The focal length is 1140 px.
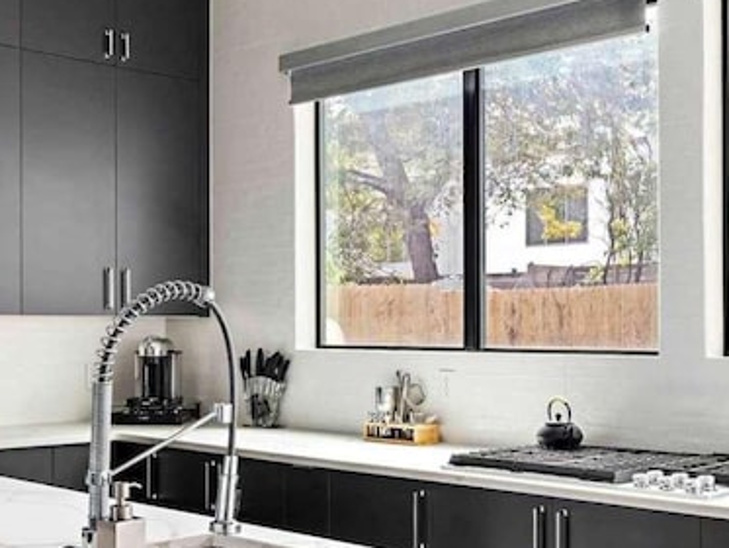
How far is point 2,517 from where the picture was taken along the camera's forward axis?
2.42 meters

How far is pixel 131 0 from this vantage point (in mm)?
4842

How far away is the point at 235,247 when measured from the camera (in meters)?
5.02

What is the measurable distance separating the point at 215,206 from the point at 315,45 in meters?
0.92

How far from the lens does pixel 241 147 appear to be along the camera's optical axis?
16.4 ft

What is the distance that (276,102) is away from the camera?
4836 mm

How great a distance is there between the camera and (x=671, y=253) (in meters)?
3.43

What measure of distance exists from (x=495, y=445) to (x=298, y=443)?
0.72m

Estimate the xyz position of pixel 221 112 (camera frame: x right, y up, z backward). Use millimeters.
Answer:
(-622, 707, -5110)

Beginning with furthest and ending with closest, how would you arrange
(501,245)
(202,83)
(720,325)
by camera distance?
(202,83)
(501,245)
(720,325)

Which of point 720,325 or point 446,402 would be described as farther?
point 446,402

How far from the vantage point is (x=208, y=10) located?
5172 mm

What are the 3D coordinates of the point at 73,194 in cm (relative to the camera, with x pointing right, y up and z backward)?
(-115, 31, -466)

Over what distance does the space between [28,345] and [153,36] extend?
1406 mm

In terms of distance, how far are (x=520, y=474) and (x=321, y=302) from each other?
1.82m

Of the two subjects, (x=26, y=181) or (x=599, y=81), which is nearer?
(x=599, y=81)

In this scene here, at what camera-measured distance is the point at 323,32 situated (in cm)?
465

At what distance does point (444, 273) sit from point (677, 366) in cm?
113

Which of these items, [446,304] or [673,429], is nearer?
[673,429]

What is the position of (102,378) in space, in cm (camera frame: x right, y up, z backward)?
(-38, -15, -167)

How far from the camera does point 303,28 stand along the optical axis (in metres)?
4.74

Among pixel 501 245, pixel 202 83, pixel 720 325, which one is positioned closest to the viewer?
pixel 720 325

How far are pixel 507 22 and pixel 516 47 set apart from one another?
106mm
